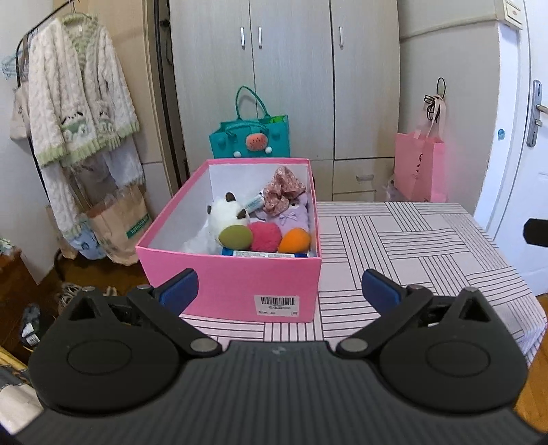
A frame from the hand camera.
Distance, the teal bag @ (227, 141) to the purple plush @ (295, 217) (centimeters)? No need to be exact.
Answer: 61 centimeters
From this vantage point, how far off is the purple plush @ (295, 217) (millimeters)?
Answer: 449 millimeters
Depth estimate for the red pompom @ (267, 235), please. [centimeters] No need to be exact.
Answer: 40 centimeters
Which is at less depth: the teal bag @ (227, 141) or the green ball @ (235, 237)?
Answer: the green ball
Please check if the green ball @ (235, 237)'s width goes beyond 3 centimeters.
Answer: yes
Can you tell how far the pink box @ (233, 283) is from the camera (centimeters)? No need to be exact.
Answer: 26 centimeters
